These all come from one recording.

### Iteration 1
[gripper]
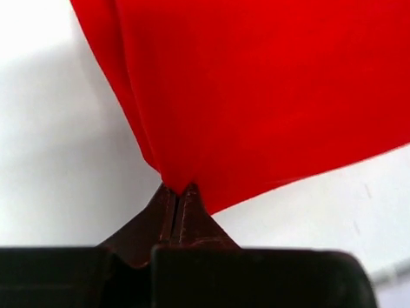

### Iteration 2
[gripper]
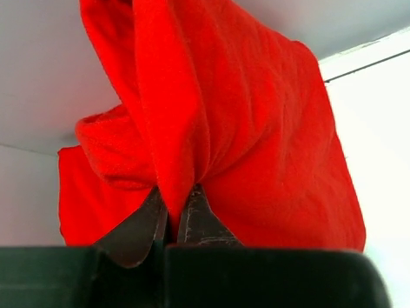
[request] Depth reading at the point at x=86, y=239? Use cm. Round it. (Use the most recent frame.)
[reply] About 39 cm
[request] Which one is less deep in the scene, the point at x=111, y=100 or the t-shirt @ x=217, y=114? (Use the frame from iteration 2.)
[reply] The t-shirt @ x=217, y=114
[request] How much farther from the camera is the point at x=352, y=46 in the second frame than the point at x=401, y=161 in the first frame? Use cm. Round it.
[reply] 12 cm
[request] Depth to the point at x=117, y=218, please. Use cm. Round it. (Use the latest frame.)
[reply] About 39 cm
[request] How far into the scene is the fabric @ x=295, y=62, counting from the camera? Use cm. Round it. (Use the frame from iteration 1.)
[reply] About 20 cm
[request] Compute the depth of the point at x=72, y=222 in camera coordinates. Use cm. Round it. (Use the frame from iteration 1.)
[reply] About 21 cm
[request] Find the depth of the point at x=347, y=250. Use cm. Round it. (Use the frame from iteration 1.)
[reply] About 29 cm
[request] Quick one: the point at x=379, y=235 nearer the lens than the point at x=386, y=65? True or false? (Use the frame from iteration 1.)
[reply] False
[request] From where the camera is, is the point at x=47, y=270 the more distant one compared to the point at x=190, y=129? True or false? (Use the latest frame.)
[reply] False
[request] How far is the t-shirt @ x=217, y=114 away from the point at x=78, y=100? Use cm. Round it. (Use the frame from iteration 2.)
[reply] About 25 cm
